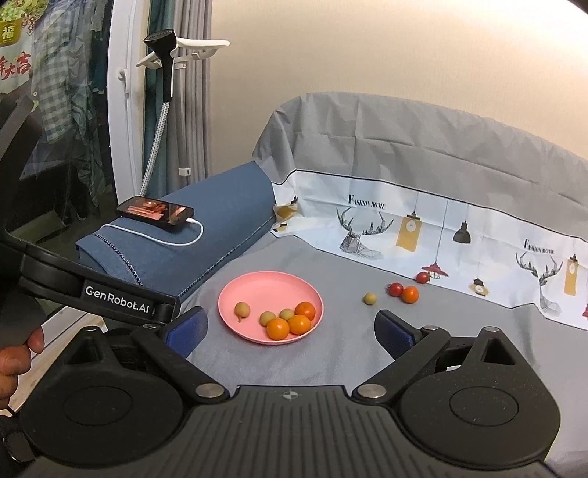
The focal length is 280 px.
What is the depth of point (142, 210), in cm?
47.9
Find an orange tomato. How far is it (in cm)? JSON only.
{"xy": [410, 294], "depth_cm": 55.3}
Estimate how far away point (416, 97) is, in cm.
74.8
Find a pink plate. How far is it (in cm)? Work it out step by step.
Position in the image: (257, 285)
Opposite edges: (217, 308), (323, 308)
Size in pixels = 323 - 217 = 106 px
Real size ~ 19.6 cm
Distance from the camera = focal length * real size / size in pixels = 280 * 19.6 / 106 = 51.8 cm
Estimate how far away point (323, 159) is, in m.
0.811
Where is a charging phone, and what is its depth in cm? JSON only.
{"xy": [154, 213], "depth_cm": 47.4}
